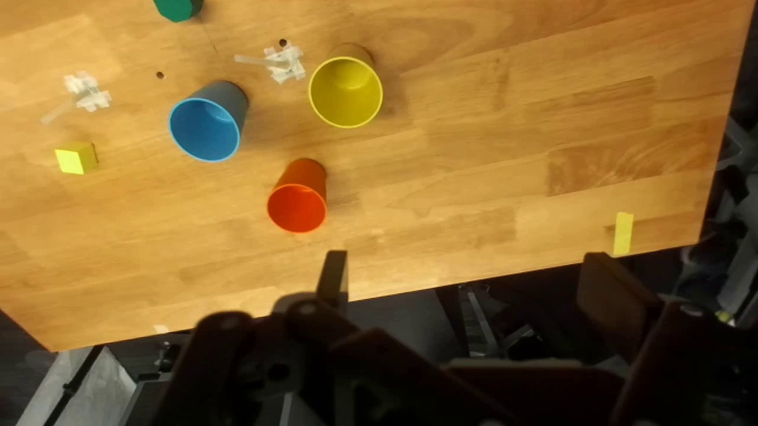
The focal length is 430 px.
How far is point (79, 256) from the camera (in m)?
0.713
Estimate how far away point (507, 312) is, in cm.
176.6
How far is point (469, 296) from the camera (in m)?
1.694
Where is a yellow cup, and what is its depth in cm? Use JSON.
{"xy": [346, 95], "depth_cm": 52.3}
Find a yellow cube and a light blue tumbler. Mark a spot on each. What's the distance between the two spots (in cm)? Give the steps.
Yellow cube: pixel (77, 160), depth ≈ 57.1 cm
Light blue tumbler: pixel (206, 117), depth ≈ 54.8 cm
Difference across the image ≈ 18.5 cm
Depth difference = 57.1 - 54.8 = 2.3 cm
Straight-line distance = sqrt(difference across the image^2 + depth difference^2) = sqrt(18.5^2 + 2.3^2) = 18.6 cm
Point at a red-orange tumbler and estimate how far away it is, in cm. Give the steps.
Location: (296, 205)
Edge pixels: (296, 160), (296, 232)
Size in pixels = 232 - 160 = 72 px
Actual size ≈ 9.7 cm
Depth = focal length * actual size / size in pixels = 430 * 9.7 / 72 = 57.9 cm
